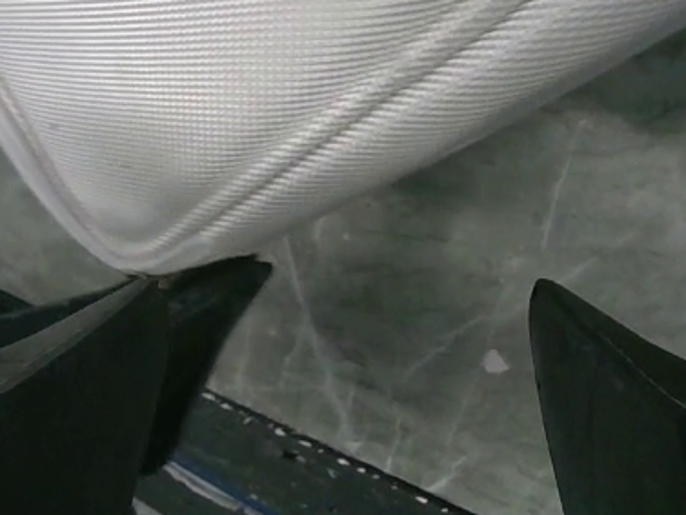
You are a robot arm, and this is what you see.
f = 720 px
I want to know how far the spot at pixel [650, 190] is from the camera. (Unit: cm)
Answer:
The camera is 18.0 centimetres from the spot at pixel [650, 190].
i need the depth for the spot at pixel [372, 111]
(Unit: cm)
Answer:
11.8 centimetres.
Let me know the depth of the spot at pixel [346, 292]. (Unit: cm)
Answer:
I'd estimate 27.4 centimetres.
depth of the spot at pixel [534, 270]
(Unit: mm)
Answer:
Roughly 214 millimetres.
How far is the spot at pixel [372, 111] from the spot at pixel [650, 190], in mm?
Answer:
97 millimetres or so.
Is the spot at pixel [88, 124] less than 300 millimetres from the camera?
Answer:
yes
